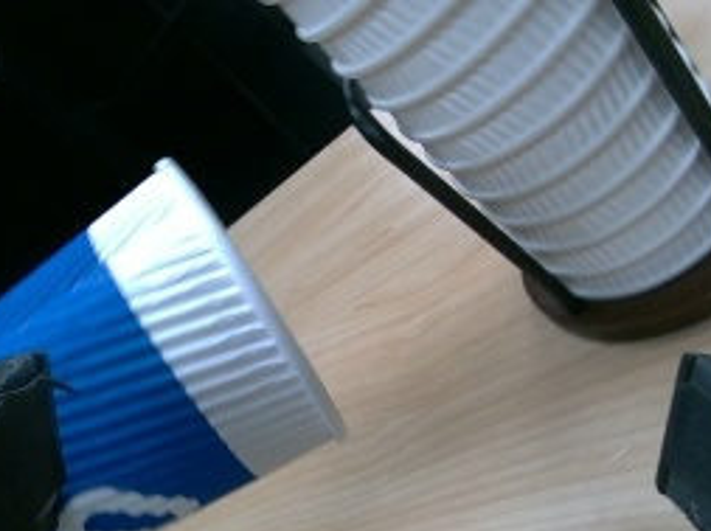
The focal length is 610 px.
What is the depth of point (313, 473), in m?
0.332
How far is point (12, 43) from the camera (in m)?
1.256
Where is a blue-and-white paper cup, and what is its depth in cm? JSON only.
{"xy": [195, 405], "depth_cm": 11.7}
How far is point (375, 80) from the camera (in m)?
0.181
